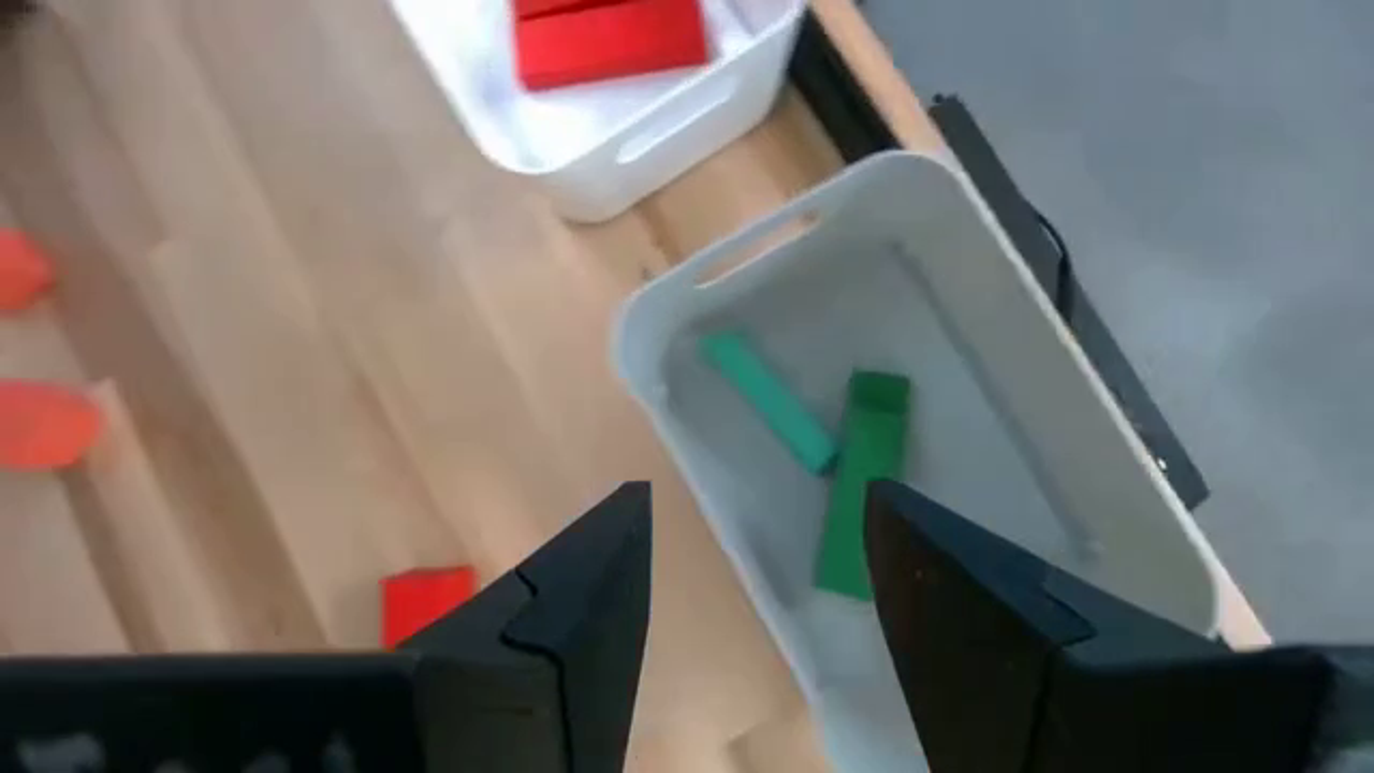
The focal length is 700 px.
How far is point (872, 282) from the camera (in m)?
0.32
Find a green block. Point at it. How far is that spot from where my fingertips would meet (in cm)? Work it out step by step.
Where the fingertips would meet: at (768, 505), depth ≈ 10.9 cm
Green block: at (881, 389), depth ≈ 30.1 cm
Forward = object depth - fingertip depth = 30.1 - 10.9 = 19.2 cm
Right of the fingertips ≈ 6.7 cm
Down from the fingertips ≈ -1.8 cm
Distance = sqrt(forward^2 + right^2 + down^2) = sqrt(19.2^2 + 6.7^2 + (-1.8)^2) = 20.4 cm
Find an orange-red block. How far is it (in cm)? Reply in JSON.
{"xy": [426, 591], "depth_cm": 28.9}
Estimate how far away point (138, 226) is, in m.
0.35
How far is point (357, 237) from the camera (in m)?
0.34
